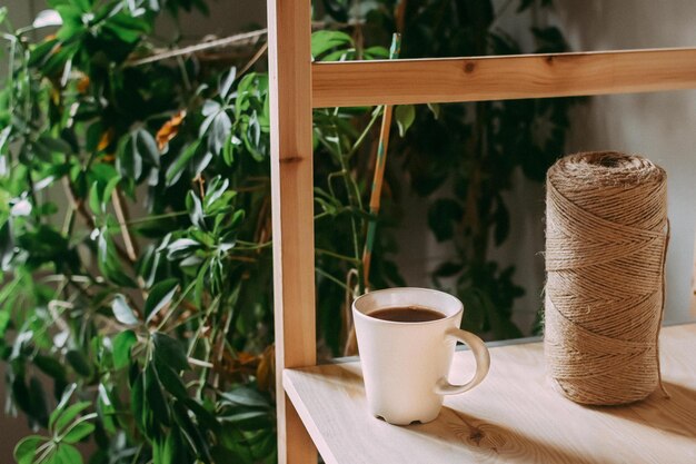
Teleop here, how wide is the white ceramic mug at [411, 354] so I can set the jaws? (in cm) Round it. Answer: 10 cm
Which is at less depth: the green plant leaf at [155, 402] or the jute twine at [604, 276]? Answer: The jute twine
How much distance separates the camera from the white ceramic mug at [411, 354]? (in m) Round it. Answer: 1.09 m
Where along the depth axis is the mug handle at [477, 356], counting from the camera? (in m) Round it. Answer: 1.10 m
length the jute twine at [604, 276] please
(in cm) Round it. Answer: 20 cm
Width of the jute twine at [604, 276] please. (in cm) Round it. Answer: 9 cm
